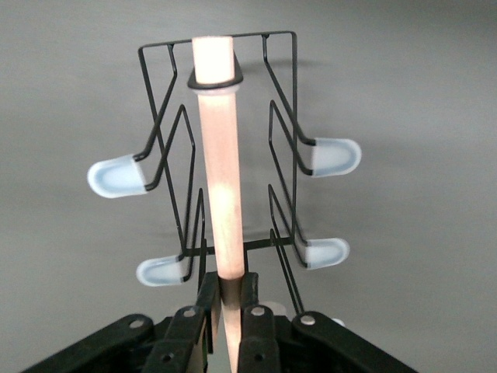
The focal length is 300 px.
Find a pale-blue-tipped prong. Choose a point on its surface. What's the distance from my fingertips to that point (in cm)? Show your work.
Where the fingertips would meet: at (232, 303), depth ≈ 16.4 cm
Pale-blue-tipped prong: at (114, 178), depth ≈ 12.7 cm
Ahead = object depth - fingertip depth = 12.7 - 16.4 = -3.7 cm
Right of the fingertips ≈ -4.8 cm
Down from the fingertips ≈ -6.7 cm
Distance = √(ahead² + right² + down²) = √((-3.7)² + (-4.8)² + (-6.7)²) = 9.0 cm
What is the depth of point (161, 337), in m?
0.112
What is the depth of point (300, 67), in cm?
35.5
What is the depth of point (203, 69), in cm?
10.0
